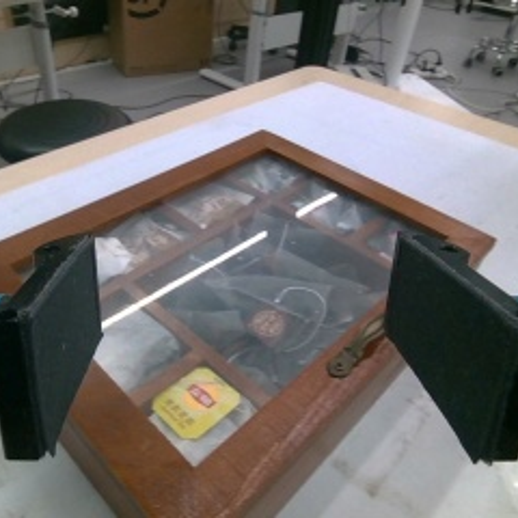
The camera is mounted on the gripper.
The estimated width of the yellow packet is 3.1 cm.
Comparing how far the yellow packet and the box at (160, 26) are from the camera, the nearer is the yellow packet.
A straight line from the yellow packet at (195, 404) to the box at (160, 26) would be 267.5 cm long.
